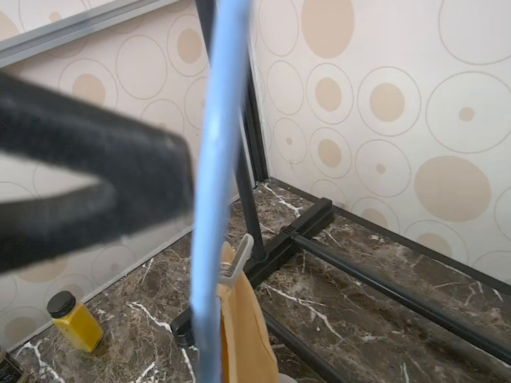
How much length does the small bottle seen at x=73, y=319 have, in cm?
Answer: About 11.3 centimetres.
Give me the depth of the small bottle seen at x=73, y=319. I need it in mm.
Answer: About 520 millimetres.
